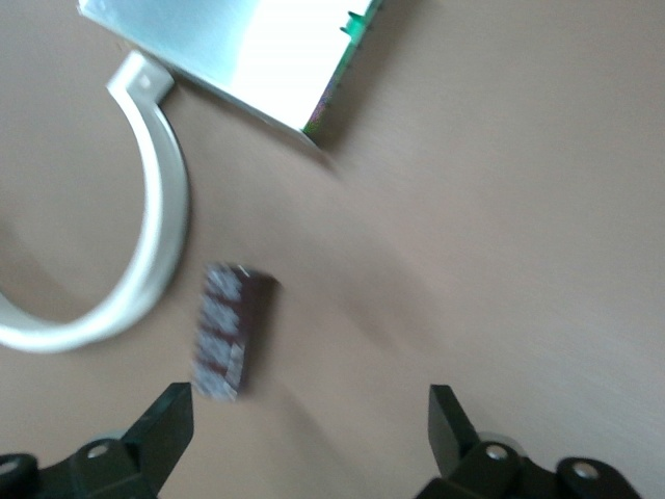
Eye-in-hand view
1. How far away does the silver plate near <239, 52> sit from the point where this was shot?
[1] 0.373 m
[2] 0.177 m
[2]
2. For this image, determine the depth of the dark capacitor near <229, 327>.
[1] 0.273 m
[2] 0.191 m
[2]
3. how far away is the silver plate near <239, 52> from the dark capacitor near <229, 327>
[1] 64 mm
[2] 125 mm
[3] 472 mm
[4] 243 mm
[2]
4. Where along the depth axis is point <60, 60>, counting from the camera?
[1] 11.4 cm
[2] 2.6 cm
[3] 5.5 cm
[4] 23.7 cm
[4]
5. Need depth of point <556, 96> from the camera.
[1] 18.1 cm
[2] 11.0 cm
[1]
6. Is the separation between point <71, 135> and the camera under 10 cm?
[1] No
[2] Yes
[1]
